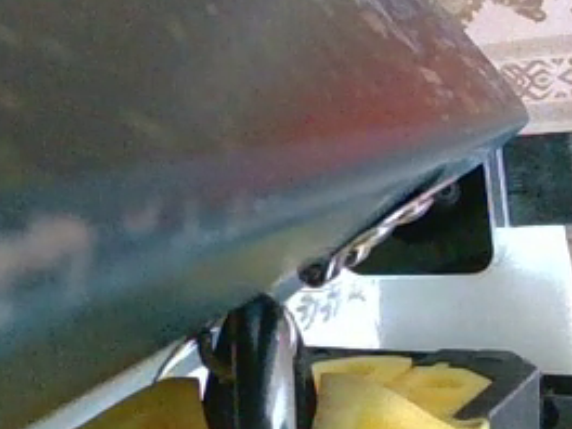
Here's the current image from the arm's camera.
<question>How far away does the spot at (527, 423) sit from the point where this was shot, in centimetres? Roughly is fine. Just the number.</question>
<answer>17</answer>
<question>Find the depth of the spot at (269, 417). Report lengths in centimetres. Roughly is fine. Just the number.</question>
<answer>8</answer>
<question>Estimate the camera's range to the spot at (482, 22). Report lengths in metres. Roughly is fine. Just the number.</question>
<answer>0.68</answer>
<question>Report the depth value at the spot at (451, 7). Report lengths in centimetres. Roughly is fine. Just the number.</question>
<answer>69</answer>
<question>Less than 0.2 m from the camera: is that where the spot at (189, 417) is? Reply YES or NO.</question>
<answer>YES.</answer>
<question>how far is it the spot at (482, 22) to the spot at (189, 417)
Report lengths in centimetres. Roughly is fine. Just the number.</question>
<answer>64</answer>
